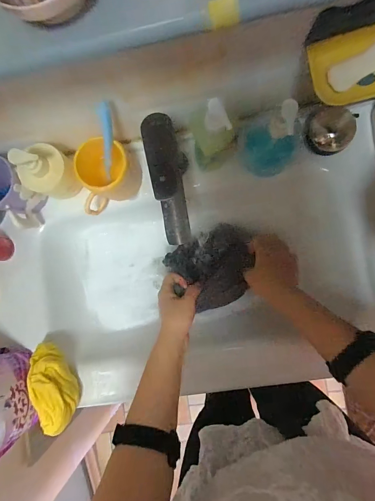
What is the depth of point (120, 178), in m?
0.46
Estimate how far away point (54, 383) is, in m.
0.48
